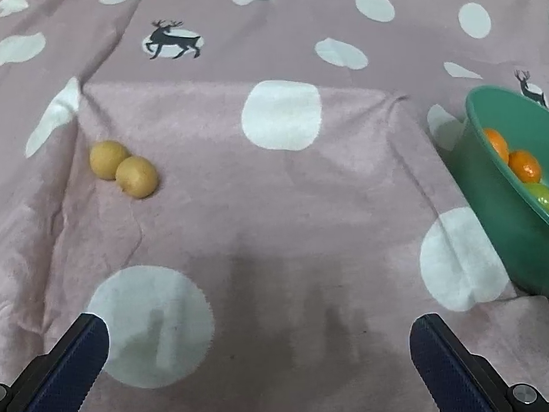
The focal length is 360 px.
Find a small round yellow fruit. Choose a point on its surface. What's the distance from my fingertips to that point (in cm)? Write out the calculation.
Where the fingertips would meet: pixel (260, 304), depth ≈ 13.1 cm
Small round yellow fruit: pixel (138, 179), depth ≈ 21.3 cm
Forward = object depth - fingertip depth = 21.3 - 13.1 = 8.2 cm
Right of the fingertips ≈ -7.5 cm
Down from the fingertips ≈ -5.4 cm
Distance = sqrt(forward^2 + right^2 + down^2) = sqrt(8.2^2 + (-7.5)^2 + (-5.4)^2) = 12.4 cm
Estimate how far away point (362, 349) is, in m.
0.185
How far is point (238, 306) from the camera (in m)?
0.193
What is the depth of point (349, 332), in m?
0.191
